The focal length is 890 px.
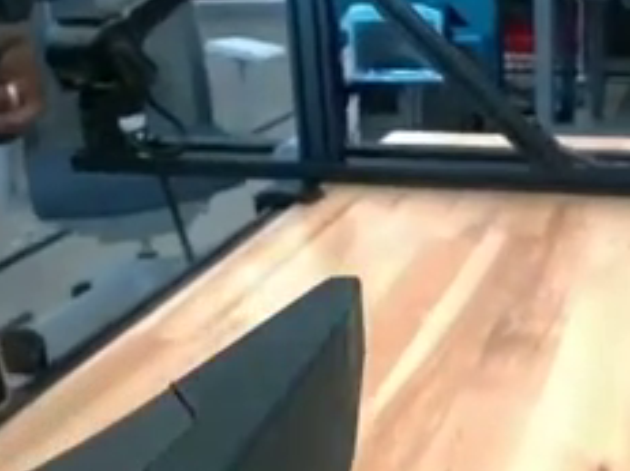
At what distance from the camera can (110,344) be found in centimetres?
58.0

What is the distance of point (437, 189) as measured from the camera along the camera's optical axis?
0.784 meters

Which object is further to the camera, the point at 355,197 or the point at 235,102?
the point at 235,102

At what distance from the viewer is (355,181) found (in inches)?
32.70

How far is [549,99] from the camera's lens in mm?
2704

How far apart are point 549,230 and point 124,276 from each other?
211.4 cm

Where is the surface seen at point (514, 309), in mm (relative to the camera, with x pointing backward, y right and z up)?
(-555, 127, -47)

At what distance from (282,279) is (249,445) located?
0.576 m

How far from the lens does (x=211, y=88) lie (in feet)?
7.924

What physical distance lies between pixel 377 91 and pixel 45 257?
122.5 centimetres

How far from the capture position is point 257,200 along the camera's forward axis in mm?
811

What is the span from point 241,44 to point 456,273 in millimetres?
1799

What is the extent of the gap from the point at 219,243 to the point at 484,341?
265 mm

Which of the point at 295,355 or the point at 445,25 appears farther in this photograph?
the point at 445,25

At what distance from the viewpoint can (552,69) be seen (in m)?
2.691

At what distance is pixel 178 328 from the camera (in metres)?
0.589

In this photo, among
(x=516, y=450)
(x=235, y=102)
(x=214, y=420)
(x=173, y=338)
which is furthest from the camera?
(x=235, y=102)

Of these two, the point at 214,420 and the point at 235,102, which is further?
the point at 235,102

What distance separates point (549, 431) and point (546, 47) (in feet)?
7.945

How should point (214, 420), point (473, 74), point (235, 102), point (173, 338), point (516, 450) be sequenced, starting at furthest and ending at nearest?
point (235, 102) > point (473, 74) > point (173, 338) > point (516, 450) > point (214, 420)

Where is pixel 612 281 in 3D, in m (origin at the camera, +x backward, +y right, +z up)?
(-0.574, 0.200, -0.032)

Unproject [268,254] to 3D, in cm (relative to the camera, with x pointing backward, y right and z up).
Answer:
(-68.6, -3.2, -1.3)

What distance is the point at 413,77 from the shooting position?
8.508ft
